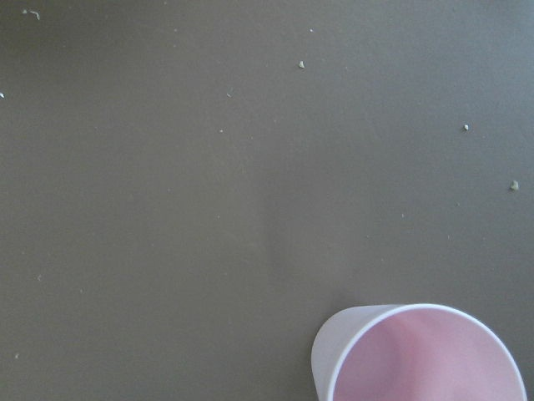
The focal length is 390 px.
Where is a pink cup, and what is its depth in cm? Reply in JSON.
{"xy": [425, 351], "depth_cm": 20.2}
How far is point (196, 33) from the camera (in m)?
0.242
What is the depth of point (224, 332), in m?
0.216
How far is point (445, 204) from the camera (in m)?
0.240
